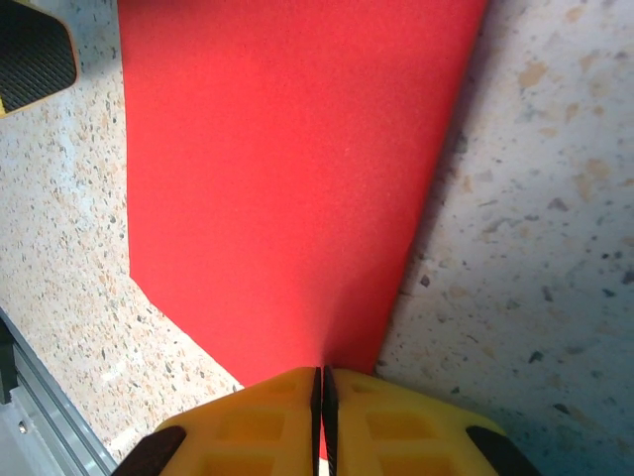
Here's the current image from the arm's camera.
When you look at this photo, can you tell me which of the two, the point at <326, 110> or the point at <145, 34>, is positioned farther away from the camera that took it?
The point at <145, 34>
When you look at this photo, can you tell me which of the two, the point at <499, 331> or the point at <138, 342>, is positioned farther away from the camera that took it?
The point at <138, 342>
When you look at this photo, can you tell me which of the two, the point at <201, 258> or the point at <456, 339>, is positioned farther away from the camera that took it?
The point at <201, 258>
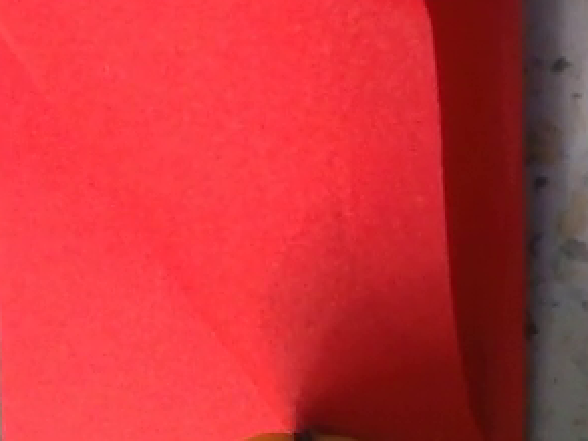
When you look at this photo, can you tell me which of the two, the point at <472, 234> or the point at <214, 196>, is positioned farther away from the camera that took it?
The point at <214, 196>
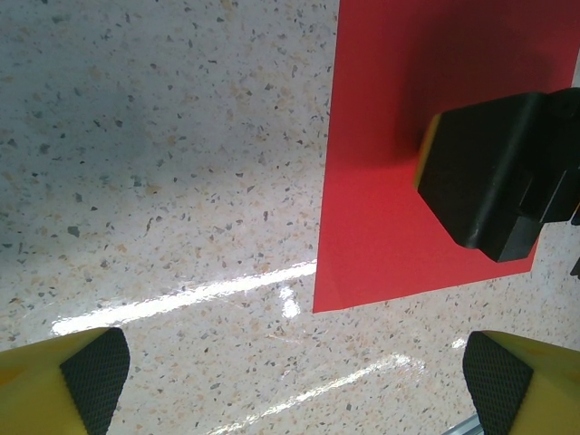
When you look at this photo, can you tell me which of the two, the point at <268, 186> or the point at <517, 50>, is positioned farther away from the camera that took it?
The point at <517, 50>
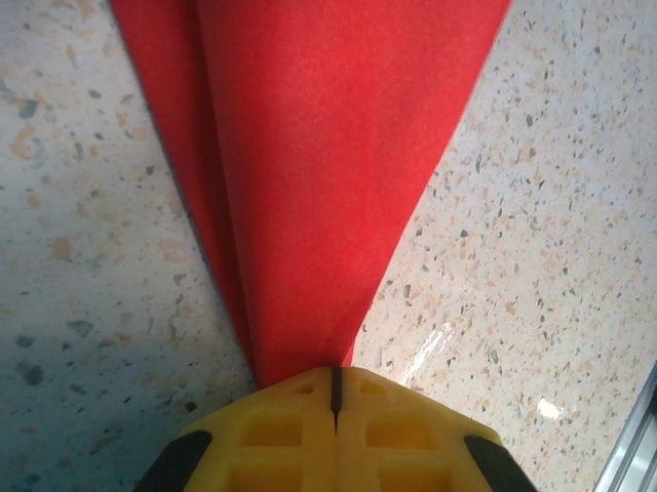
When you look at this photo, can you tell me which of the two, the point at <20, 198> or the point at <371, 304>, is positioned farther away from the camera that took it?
The point at <371, 304>
